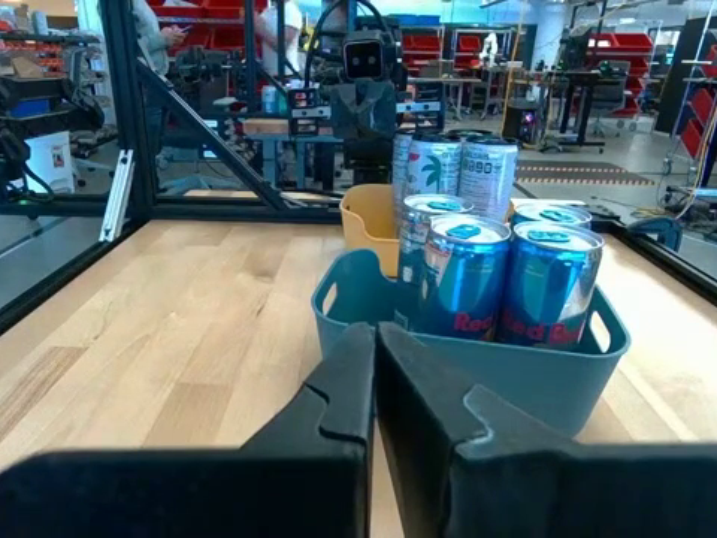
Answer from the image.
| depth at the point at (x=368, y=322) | 43.2 centimetres. |
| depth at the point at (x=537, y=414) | 30.5 centimetres. |
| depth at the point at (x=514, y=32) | 462.3 centimetres. |
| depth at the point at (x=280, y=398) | 36.7 centimetres. |
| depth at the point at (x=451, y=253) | 29.1 centimetres. |
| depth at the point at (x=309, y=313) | 49.2 centimetres. |
